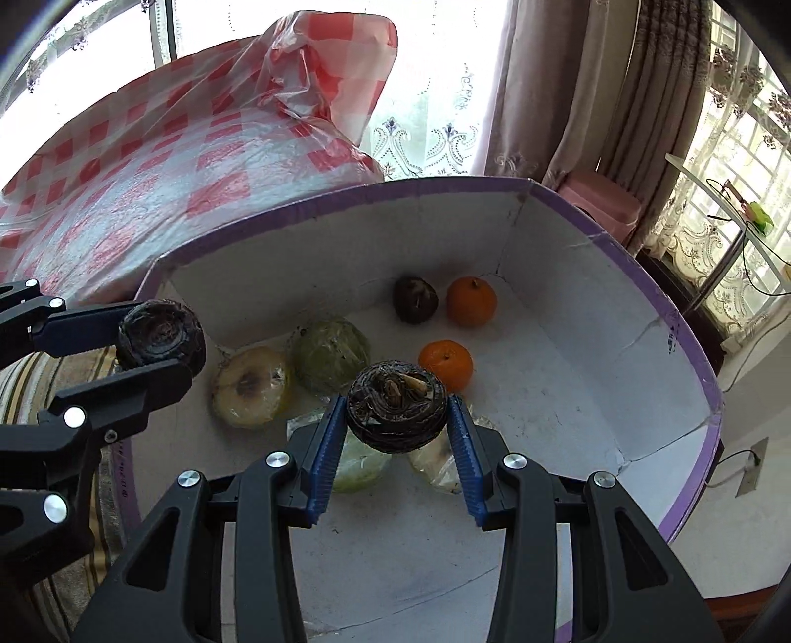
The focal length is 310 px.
Q1. Estimate the dark wrinkled fruit at [416, 300]'s real width, not how big it looks in the image.
A: 7 centimeters B: 4 centimeters
A1. B

Q2. Is it the dark wrinkled fruit at [416, 300] or the green fruit at [330, 351] that's closer to the camera?
A: the dark wrinkled fruit B: the green fruit
A2. B

